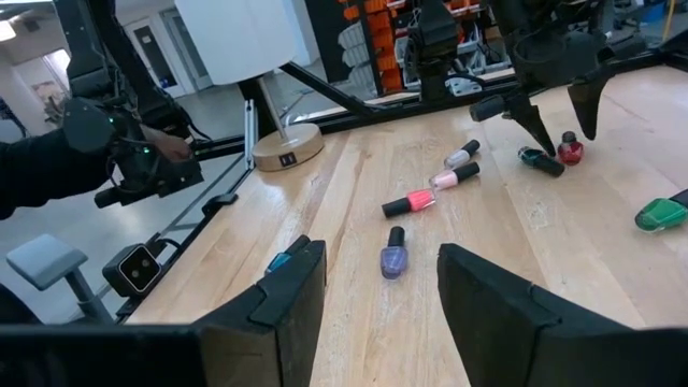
How far is the surface at (344, 131) from where the picture was taken? (in cm)

72.0 cm

How far is the surface at (639, 142) from where the picture was taken? (in cm)

39.8 cm

How far is the surface at (356, 34) from where the picture was taken? (in cm)

259.4 cm

How far is the surface at (509, 277) from where the picture was taken? (in cm)

7.8 cm

How far is the surface at (585, 281) from where the picture was taken? (in cm)

26.3 cm

How far is the surface at (295, 155) from where the picture was taken? (in cm)

62.3 cm

please estimate depth for the surface at (195, 255)
(in cm)

45.8 cm

